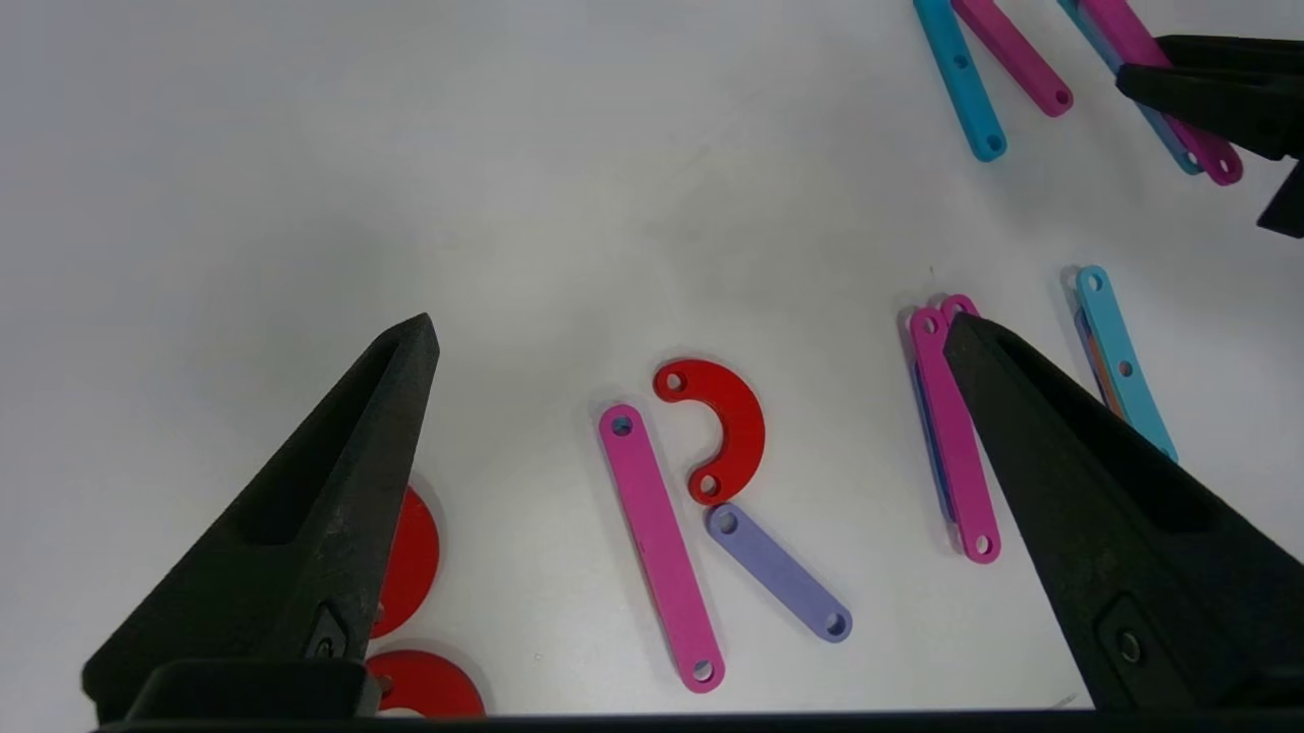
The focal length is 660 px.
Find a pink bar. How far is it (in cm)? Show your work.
Position in the image: (632, 456)
Edges: (614, 406), (708, 691)
Apparent size = sqrt((708 - 614)^2 + (691 - 406)^2) = 300 px
Physical size ≈ 13.2 cm
Distance = focal length * physical size / apparent size = 660 * 13.2 / 300 = 29.0 cm
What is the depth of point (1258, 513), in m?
0.374
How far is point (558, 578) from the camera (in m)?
0.289
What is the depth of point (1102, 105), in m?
0.398
